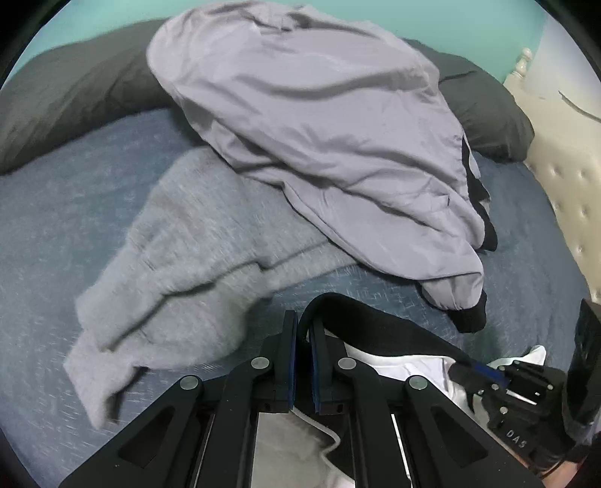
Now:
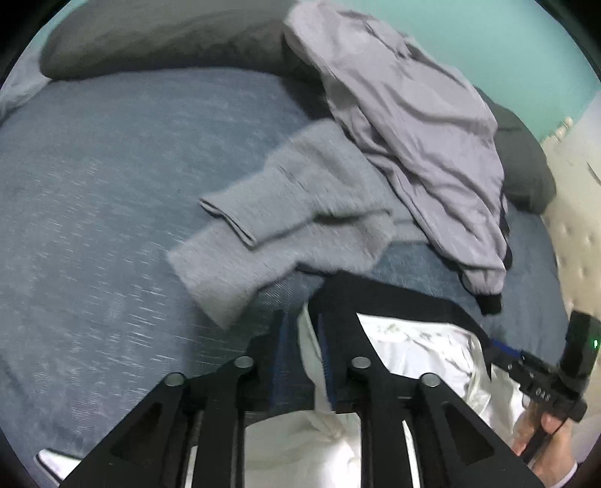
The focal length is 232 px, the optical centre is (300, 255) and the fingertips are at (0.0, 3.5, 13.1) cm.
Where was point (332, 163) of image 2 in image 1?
[183, 215]
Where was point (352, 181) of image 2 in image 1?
[198, 236]
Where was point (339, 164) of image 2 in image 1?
[186, 215]
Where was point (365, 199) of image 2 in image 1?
[205, 262]
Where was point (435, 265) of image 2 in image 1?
[373, 289]
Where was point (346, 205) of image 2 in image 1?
[184, 278]
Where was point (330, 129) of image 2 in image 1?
[186, 165]
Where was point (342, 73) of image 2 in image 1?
[190, 88]
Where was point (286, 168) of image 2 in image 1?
[137, 241]
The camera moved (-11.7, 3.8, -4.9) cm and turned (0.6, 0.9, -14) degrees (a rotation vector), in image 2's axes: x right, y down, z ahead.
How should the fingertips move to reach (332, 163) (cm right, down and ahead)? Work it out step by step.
Same point in image 1: (183, 215)
Lens distortion: too large to triangulate
Depth by eye ≈ 20.7 cm
Right of the camera ≈ 3.1 cm
Down from the camera ≈ -8.7 cm
Offset = (right, down, depth) - fingertips = (3.1, -8.7, 20.7) - (0.0, 3.5, 13.1) = (3.1, -12.2, 7.6) cm
Is that point where the fingertips would close? no
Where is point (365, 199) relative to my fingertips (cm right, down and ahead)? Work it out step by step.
Same point in image 1: (205, 262)
Lens distortion: small
Corrected for the turn = (205, 262) rotated by (-0.6, -0.9, 14) degrees = (202, 241)
Disparity in x = 202 - 365 = -163 px
Pixels from centre = 202 - 300 = -98 px
Depth = (focal length × move right - pixels from centre × move ahead) / disparity = (232 × (-11.7) - (-98) × (-4.9)) / (-163) = (-2714.4 - 480.2) / (-163) = -3194.6 / (-163) = 19.6 cm
Right of the camera ≈ 5.8 cm
Down from the camera ≈ -4.9 cm
Offset = (right, down, depth) - fingertips = (5.8, -4.9, 19.6) - (0.0, 3.5, 13.1) = (5.8, -8.4, 6.5) cm
Is that point where the fingertips would close? no
